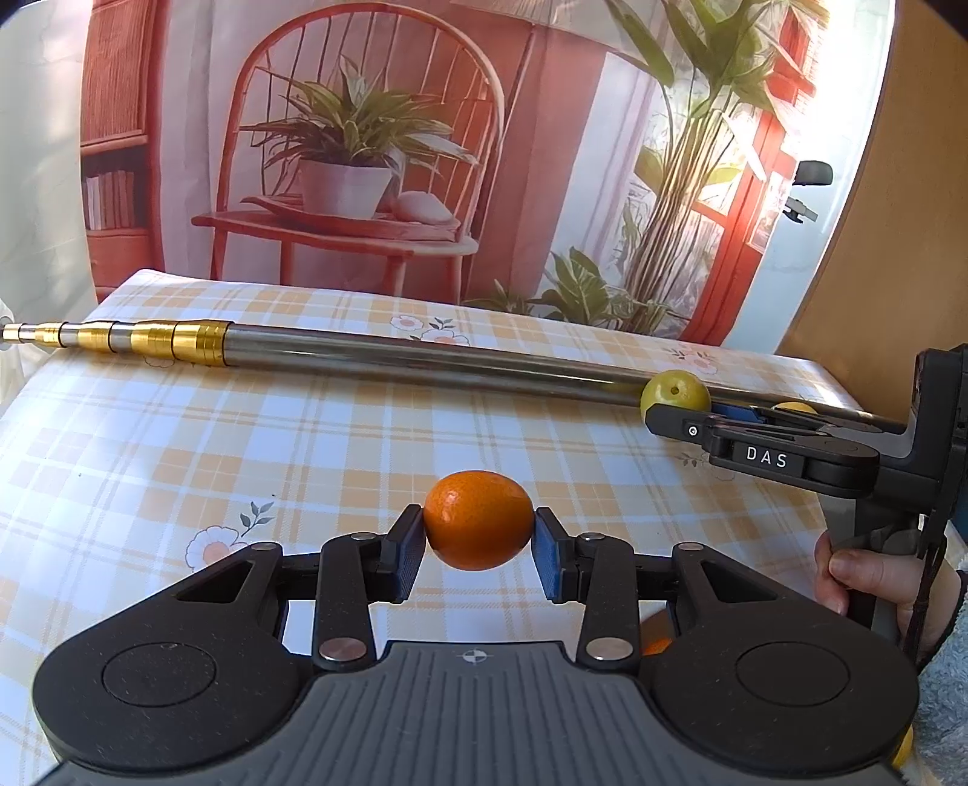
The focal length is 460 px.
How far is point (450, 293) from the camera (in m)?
0.716
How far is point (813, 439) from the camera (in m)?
0.180
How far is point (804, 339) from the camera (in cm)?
58.7
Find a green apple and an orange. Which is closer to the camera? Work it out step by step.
Green apple: at (680, 389), depth: about 26.4 cm
Orange: at (478, 517), depth: about 13.5 cm
Comparison: 13.5 < 26.4
Closer to the camera: orange
